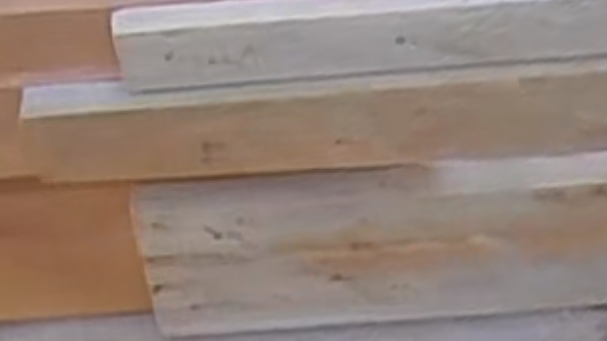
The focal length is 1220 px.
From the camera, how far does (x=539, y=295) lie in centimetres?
69.4

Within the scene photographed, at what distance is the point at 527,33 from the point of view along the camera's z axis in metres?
0.551

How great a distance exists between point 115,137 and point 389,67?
134 mm

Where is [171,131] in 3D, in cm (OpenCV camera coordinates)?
(-6.2, -1.8, 57.8)

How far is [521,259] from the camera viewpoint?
0.674m

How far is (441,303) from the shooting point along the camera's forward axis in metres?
0.696

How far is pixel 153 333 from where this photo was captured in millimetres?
704

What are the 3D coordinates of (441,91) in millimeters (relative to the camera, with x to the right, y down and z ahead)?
(64, -36, 570)

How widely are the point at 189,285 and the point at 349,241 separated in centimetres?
9.2

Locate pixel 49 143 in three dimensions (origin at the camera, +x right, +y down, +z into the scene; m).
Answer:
(-0.122, -0.013, 0.590)

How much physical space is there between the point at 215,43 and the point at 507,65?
5.26 inches

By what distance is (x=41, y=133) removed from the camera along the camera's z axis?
58.2cm

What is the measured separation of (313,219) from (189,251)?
70 mm

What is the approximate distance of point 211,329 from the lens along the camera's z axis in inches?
27.43

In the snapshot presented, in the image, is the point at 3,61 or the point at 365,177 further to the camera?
the point at 365,177

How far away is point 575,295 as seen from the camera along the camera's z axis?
2.288ft

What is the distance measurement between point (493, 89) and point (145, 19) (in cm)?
16.3

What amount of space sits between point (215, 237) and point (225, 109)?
10.7 cm

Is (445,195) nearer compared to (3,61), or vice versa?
(3,61)

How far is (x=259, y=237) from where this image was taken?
0.652 m
